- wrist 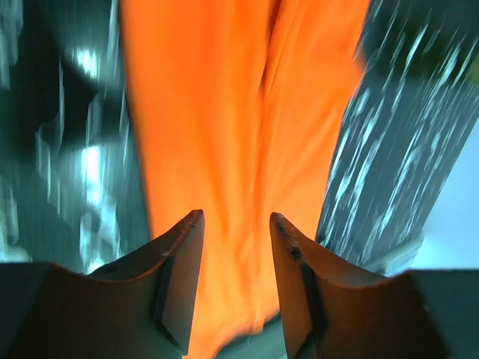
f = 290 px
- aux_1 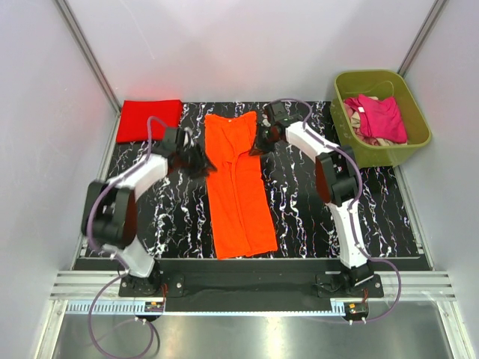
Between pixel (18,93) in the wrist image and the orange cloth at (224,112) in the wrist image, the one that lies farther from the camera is the orange cloth at (224,112) in the wrist image.
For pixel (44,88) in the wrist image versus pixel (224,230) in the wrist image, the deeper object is pixel (224,230) in the wrist image.
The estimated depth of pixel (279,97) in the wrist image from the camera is 23 centimetres.
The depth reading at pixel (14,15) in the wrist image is 13 centimetres.
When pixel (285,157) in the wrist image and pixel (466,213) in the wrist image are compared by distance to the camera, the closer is pixel (285,157) in the wrist image.
